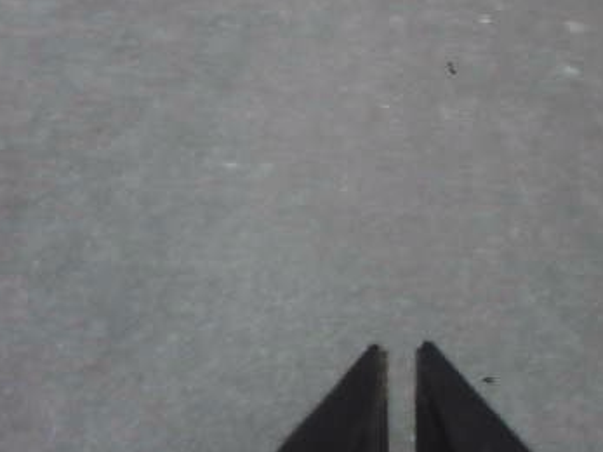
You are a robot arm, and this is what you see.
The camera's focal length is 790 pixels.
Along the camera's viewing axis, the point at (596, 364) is 28.7 centimeters out.
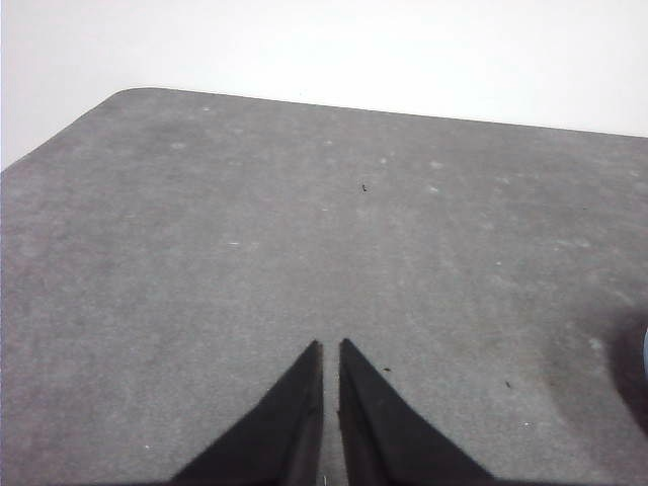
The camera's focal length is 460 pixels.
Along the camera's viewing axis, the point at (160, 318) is 29.3 centimeters out.
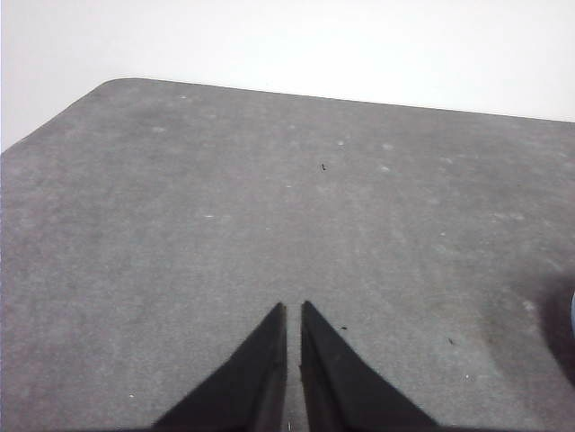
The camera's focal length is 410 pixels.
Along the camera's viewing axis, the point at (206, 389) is 7.8 centimeters out.
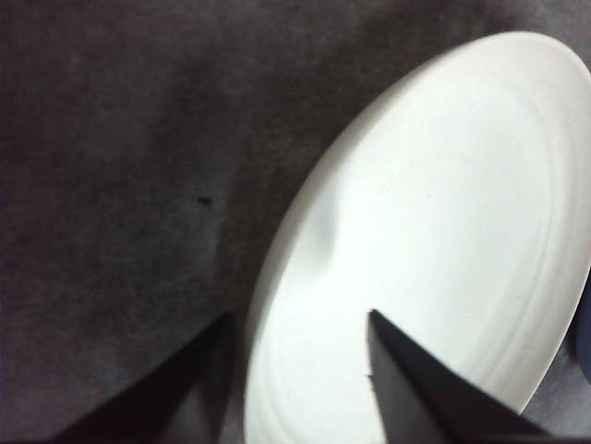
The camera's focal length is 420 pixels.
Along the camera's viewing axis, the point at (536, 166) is 20.2 centimeters out.
